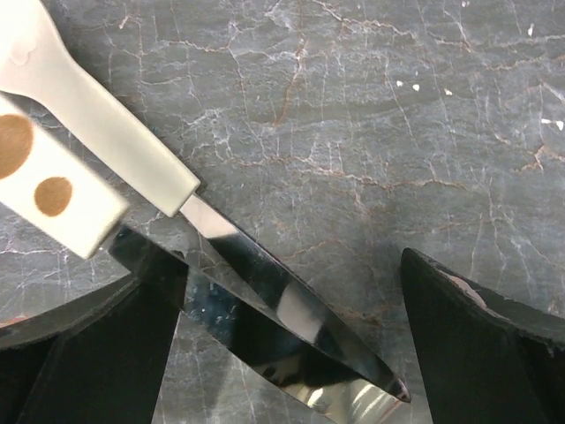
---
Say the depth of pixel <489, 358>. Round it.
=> ~0.08 m
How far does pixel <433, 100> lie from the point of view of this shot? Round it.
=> ~0.16 m
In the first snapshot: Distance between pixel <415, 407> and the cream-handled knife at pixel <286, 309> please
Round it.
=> ~0.06 m
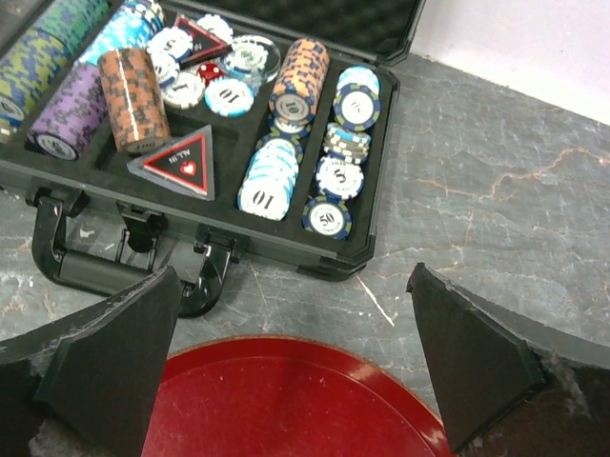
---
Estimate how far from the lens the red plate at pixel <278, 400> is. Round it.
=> ~0.29 m
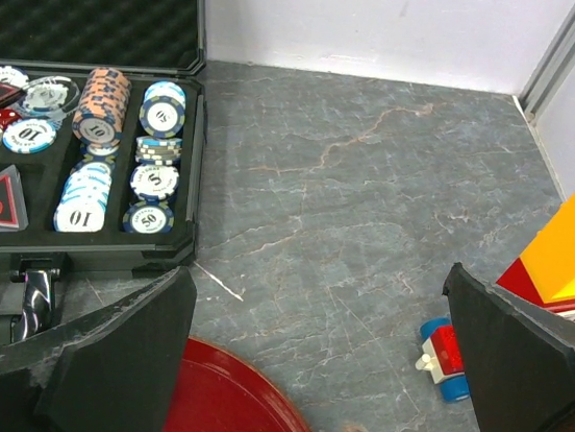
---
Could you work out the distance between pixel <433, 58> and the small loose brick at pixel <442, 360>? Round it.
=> ~0.42 m
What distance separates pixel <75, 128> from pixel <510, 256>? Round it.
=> ~0.42 m
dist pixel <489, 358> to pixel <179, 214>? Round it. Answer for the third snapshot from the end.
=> ~0.12 m
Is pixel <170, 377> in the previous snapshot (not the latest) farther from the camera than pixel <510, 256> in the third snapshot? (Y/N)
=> N
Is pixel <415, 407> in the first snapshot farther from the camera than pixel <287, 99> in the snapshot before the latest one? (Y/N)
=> N
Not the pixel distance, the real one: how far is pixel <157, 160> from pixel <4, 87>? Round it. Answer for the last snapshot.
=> ~0.16 m
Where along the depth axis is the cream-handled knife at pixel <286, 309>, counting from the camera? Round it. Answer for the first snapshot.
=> ~0.15 m
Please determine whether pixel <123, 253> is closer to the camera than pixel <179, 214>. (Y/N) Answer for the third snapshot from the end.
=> Y
